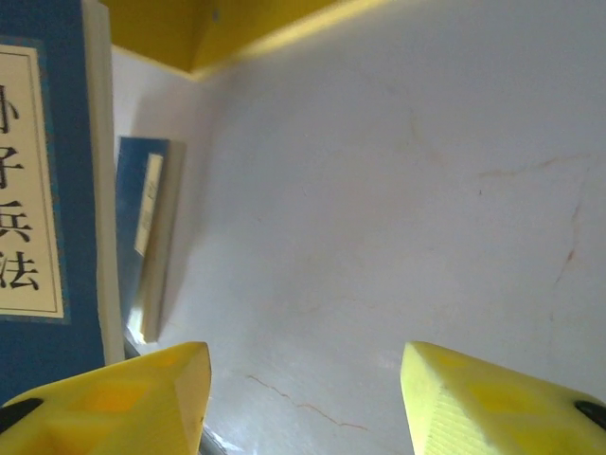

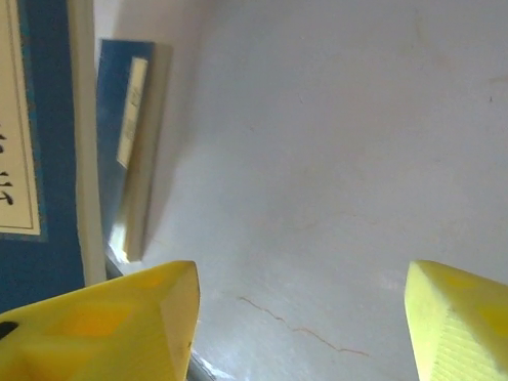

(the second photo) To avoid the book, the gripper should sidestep right.
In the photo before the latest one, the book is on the left.
